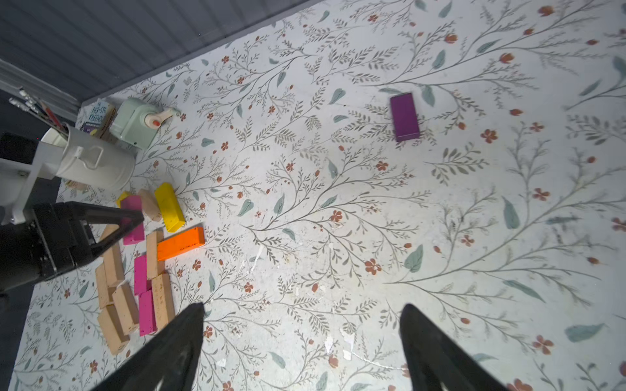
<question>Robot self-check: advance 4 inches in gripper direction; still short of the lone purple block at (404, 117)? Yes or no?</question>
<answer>Yes.</answer>
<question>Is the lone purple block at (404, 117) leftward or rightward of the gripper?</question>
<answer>Going by the photo, right.</answer>
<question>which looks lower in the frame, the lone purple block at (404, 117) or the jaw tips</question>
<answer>The jaw tips are lower in the frame.</answer>
